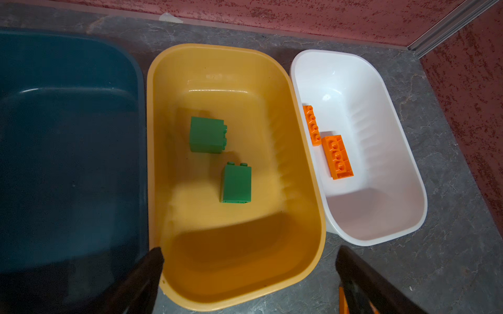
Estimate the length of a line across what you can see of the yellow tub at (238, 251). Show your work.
Real size ≈ 16.2 cm
Edge pixels: (148, 178), (313, 174)
Size in pixels = √((313 - 148)² + (178 - 174)²) = 165 px
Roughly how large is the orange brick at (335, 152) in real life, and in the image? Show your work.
Real size ≈ 6.4 cm
Edge pixels: (331, 136), (343, 177)
Size in pixels = √((343 - 331)² + (177 - 136)²) = 43 px
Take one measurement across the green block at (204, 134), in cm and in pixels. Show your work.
Real size ≈ 4.0 cm
Edge pixels: (189, 133), (225, 136)
Size in pixels = √((225 - 189)² + (136 - 133)²) = 36 px
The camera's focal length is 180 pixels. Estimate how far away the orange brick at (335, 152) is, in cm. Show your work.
Depth = focal length · real size / size in pixels = 180 · 6.4 / 43 = 26.8 cm
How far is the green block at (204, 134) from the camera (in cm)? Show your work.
Depth = focal length · real size / size in pixels = 180 · 4.0 / 36 = 20.0 cm
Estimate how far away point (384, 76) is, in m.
0.391
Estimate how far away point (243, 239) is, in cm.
21.6
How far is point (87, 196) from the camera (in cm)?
18.7
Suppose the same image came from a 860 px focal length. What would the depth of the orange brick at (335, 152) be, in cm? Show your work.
Depth = focal length · real size / size in pixels = 860 · 6.4 / 43 = 128.0 cm
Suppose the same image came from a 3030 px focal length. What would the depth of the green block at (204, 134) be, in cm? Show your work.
Depth = focal length · real size / size in pixels = 3030 · 4.0 / 36 = 336.7 cm
